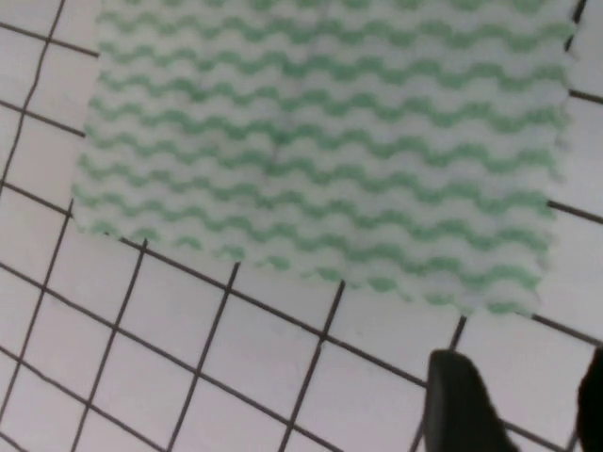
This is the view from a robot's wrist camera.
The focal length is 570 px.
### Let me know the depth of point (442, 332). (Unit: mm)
roughly 220 mm

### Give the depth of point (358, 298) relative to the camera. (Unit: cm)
roughly 23 cm

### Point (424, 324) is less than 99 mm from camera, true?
no

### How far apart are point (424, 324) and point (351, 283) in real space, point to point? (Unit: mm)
roughly 33 mm

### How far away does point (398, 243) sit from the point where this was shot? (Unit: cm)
roughly 23 cm

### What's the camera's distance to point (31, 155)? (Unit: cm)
roughly 29 cm

